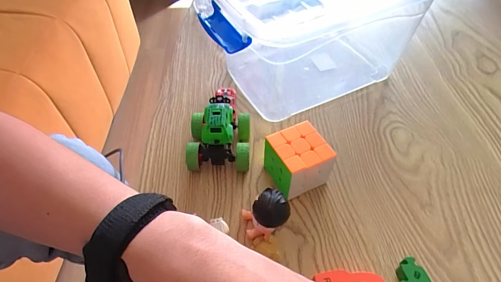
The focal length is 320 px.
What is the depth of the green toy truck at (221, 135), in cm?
39.0
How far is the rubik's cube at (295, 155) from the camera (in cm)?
36.2
